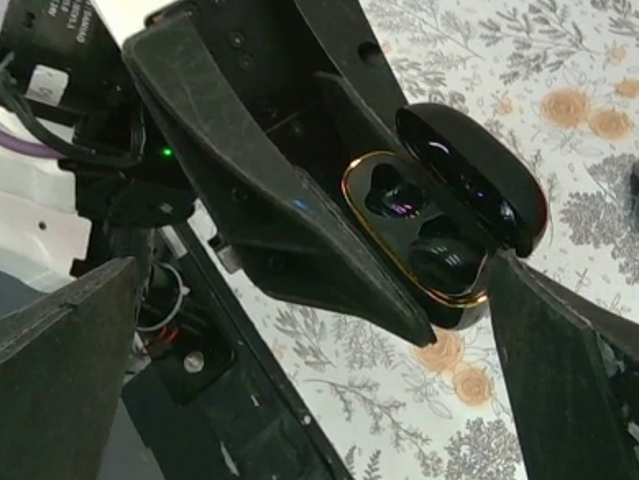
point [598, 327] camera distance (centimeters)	10
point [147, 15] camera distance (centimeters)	20
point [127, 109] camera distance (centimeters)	30
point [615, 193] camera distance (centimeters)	52
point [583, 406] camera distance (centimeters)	10
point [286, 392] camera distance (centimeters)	55
